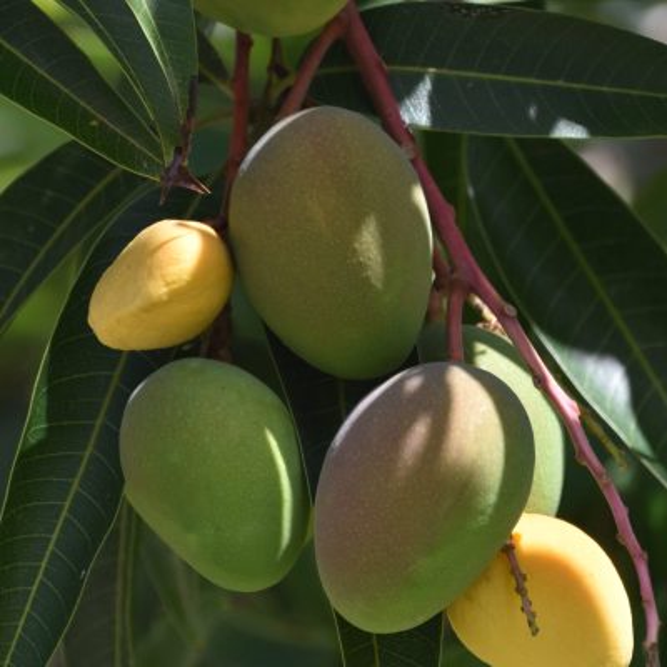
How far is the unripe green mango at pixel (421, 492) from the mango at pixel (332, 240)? 104 mm
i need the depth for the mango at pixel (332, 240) 947 mm
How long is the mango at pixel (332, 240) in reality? 100 mm
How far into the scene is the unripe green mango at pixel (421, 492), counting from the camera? 905 mm
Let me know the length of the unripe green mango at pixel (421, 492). 99 mm
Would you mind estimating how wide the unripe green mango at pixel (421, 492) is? 69 mm
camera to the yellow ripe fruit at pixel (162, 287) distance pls 951 mm
